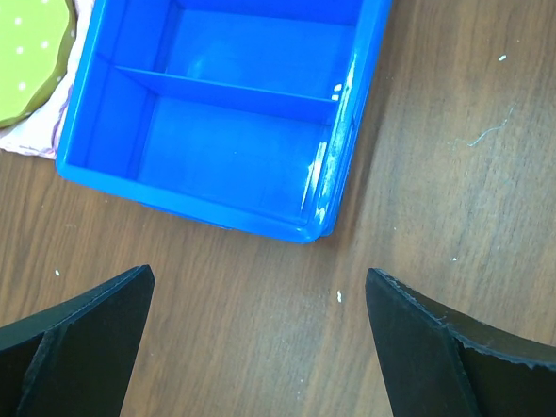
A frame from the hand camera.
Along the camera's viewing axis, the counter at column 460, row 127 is 27.3 centimeters out.
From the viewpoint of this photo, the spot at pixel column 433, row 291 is 26.8 centimeters away.
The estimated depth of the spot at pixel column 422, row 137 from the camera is 27.9 centimeters.
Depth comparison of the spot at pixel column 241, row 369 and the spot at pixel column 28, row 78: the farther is the spot at pixel column 28, row 78.
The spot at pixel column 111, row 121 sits 28.9 centimeters from the camera.
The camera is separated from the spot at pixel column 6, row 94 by 37.1 centimeters.
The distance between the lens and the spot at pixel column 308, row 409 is 28.4 centimeters.
